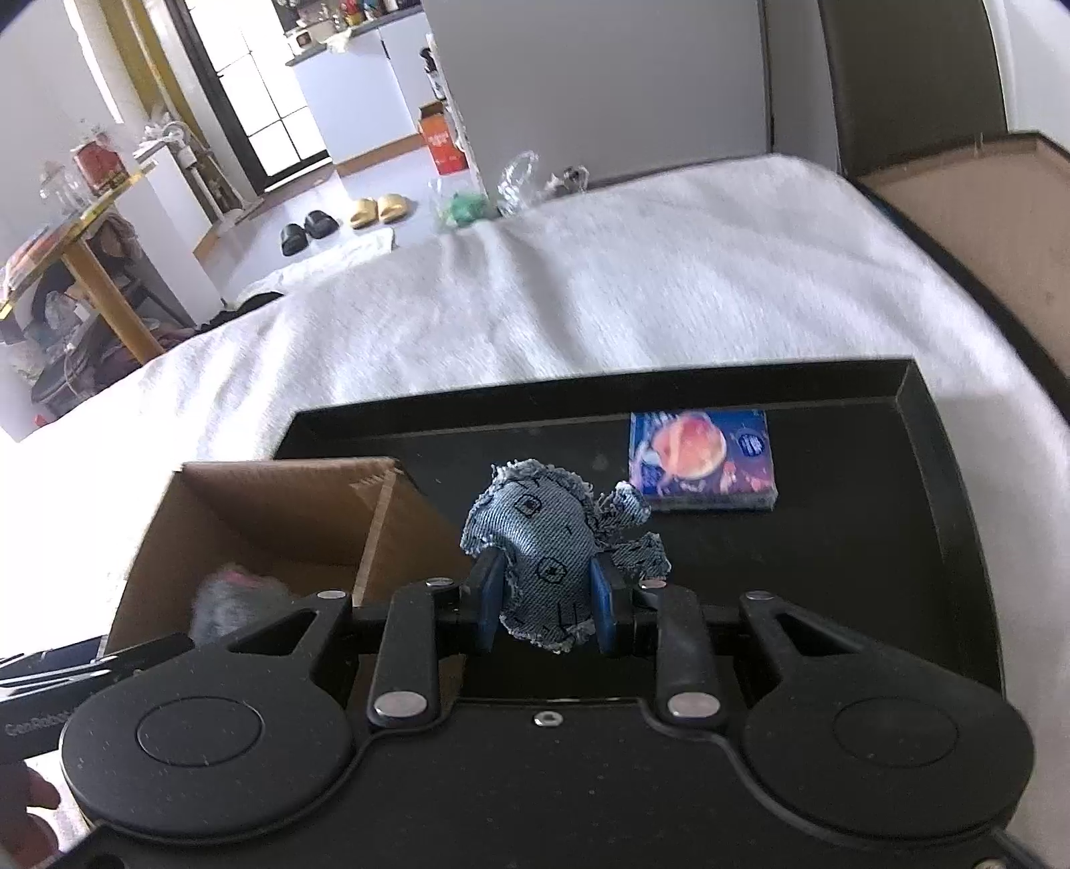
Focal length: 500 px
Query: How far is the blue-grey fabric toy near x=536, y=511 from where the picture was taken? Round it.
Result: 13 cm
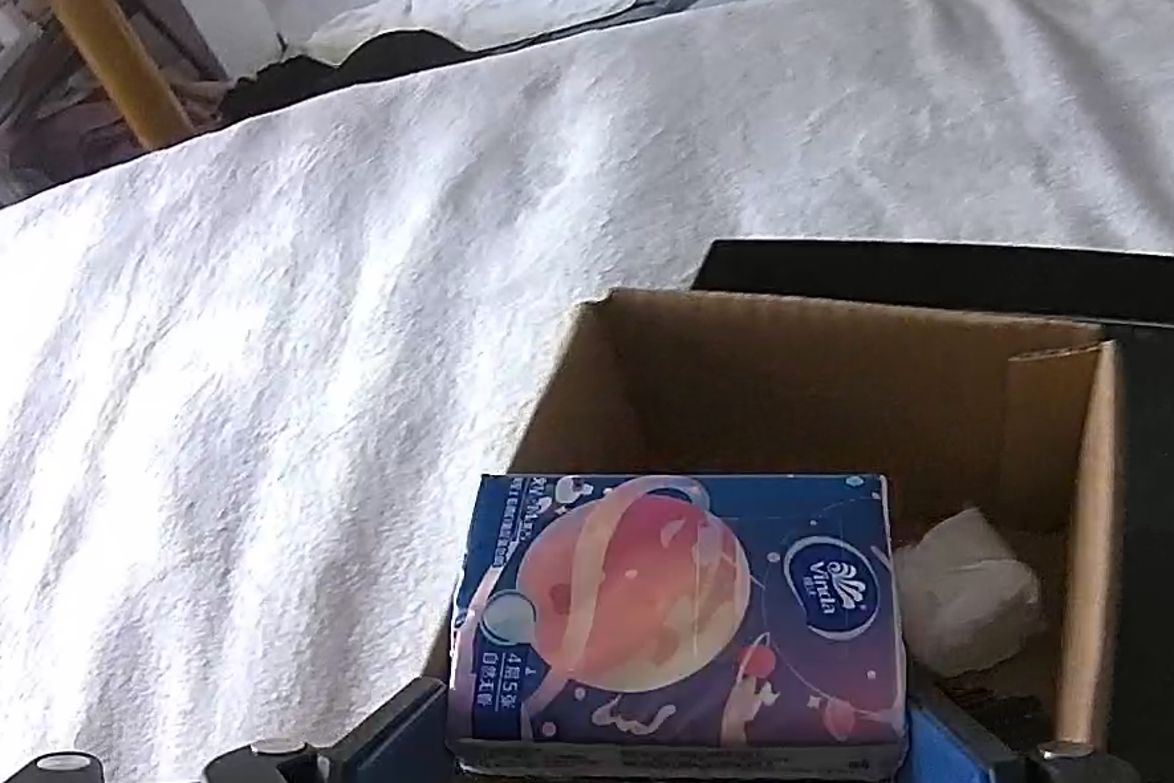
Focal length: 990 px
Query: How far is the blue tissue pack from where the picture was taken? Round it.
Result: 13 cm
